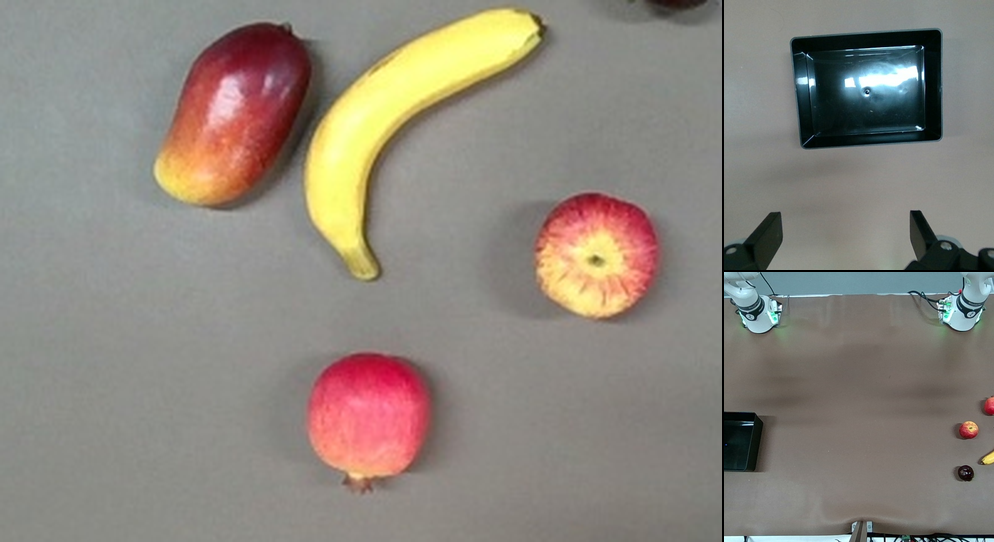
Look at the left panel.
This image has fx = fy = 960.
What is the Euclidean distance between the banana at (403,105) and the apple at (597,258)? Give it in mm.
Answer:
About 149 millimetres.
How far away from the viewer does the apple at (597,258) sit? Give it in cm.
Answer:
About 56.0 centimetres.
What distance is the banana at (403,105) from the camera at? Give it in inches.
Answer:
About 22.7 inches.
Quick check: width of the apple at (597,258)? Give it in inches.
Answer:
About 2.9 inches.
